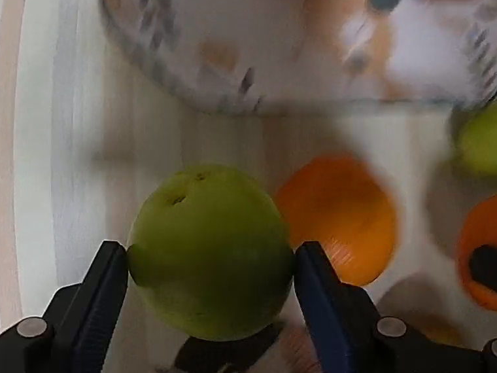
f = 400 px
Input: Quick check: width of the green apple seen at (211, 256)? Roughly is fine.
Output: about 46 mm
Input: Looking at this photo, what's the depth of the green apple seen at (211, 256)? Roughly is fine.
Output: about 101 mm
